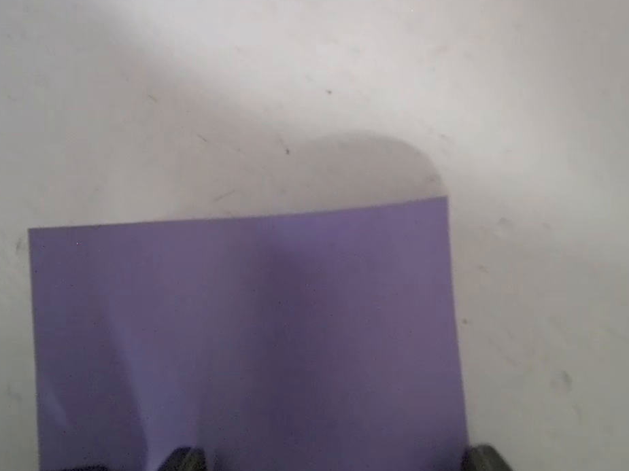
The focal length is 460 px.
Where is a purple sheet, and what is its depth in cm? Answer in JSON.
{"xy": [256, 339], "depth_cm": 8.9}
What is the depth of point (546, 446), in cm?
8.7
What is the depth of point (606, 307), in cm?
8.4
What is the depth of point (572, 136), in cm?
8.4
